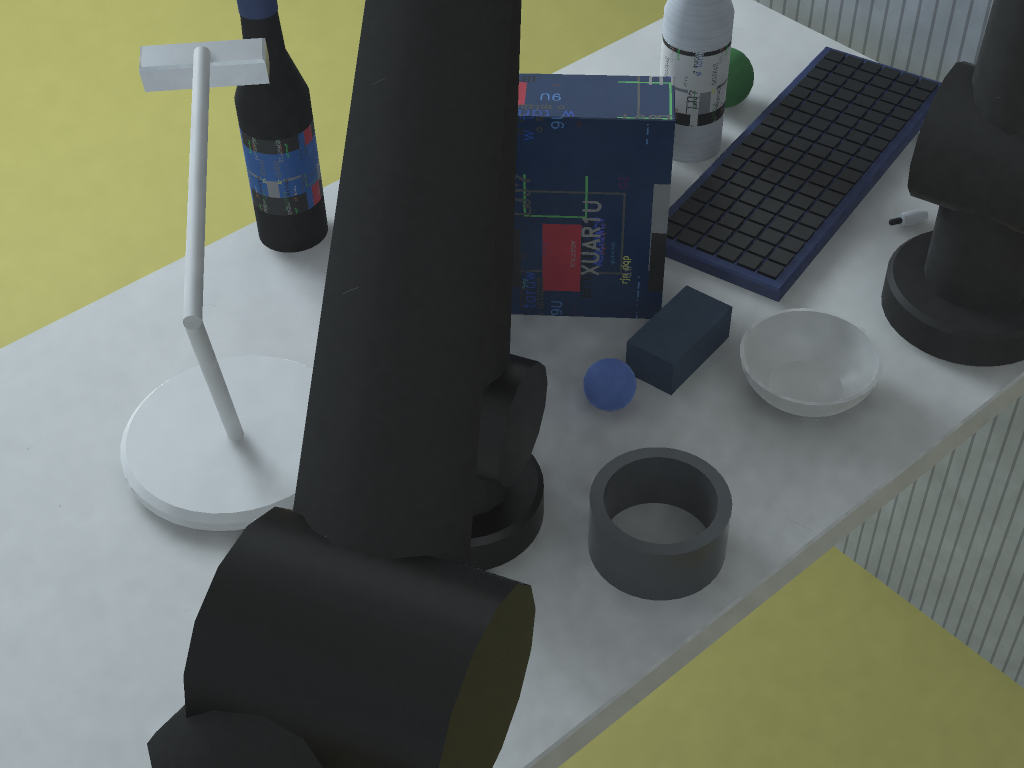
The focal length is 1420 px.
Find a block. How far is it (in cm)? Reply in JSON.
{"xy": [678, 339], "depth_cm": 108.0}
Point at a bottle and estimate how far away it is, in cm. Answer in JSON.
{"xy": [280, 141], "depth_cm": 113.4}
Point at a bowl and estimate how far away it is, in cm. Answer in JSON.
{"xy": [810, 361], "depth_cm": 110.0}
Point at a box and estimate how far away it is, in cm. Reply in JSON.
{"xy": [592, 194], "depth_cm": 106.1}
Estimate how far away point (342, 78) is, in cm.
276.3
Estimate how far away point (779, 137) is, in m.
1.29
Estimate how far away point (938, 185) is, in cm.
102.8
